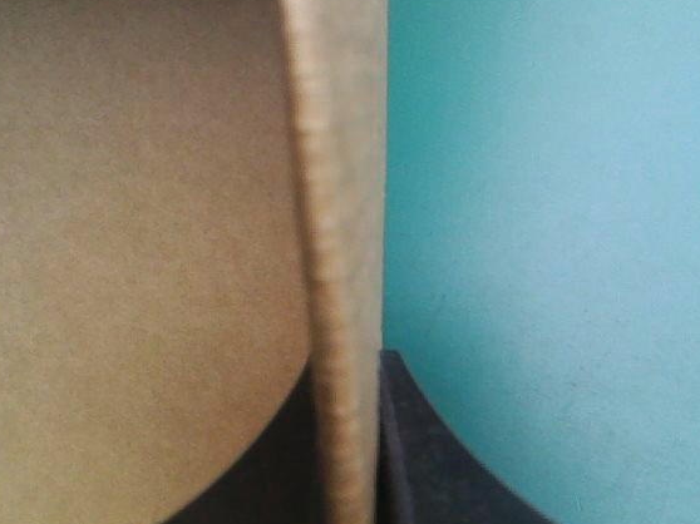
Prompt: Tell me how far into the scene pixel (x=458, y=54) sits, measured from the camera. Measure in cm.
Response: 38.4 centimetres

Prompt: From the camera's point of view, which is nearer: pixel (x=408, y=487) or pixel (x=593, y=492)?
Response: pixel (x=408, y=487)

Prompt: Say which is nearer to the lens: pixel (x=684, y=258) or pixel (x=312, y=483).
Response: pixel (x=312, y=483)

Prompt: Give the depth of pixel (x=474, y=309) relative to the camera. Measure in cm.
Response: 35.0 centimetres

